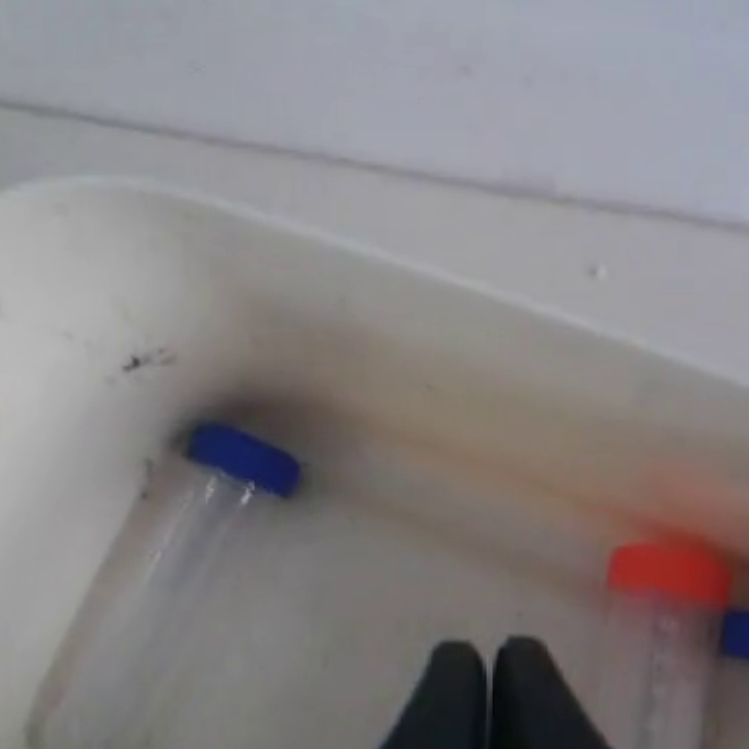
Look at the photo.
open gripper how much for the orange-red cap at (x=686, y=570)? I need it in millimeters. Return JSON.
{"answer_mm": 15}

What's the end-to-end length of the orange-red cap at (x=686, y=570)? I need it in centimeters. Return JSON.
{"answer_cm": 3.5}

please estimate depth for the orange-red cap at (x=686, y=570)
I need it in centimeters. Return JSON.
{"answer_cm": 29.0}

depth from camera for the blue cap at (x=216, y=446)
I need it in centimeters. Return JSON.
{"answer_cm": 30.8}

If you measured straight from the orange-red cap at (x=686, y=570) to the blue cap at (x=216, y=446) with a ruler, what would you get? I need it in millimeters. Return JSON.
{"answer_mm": 146}

